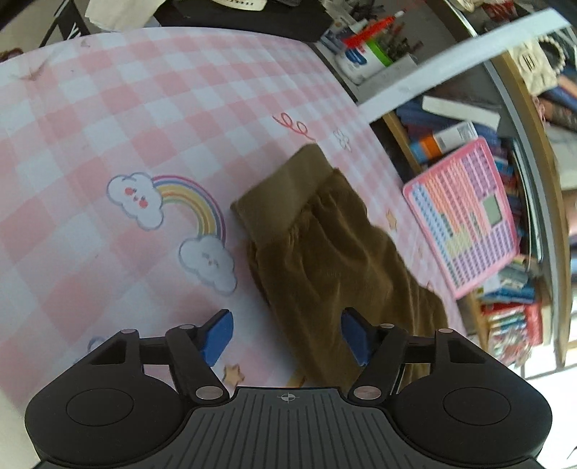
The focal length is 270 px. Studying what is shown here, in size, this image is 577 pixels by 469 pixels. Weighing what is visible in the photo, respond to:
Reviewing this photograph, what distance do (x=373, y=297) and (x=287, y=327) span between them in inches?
3.50

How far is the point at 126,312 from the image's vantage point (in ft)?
0.397

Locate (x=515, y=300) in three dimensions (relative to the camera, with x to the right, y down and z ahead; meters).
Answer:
(0.633, 0.145, 0.546)

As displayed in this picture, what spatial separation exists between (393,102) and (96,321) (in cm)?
52.6

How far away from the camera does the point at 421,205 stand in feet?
1.516

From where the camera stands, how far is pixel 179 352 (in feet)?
0.256

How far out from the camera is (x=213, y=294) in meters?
0.161

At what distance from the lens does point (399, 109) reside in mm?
487

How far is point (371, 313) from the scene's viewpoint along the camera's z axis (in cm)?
21.4

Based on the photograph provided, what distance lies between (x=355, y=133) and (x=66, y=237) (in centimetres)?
40.8

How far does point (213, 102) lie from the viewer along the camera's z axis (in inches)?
8.14

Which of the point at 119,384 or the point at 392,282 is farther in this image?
the point at 392,282

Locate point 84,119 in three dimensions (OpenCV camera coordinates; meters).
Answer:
(-0.134, -0.084, 0.123)

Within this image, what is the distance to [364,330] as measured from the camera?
10.9 cm

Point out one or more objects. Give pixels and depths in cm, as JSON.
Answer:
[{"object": "pink chart", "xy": [465, 217], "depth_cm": 46.1}, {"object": "pink checked cloth", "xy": [108, 119], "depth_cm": 13.6}]

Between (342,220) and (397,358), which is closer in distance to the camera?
(397,358)

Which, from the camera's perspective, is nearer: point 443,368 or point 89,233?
point 443,368

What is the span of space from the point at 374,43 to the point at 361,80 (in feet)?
0.308
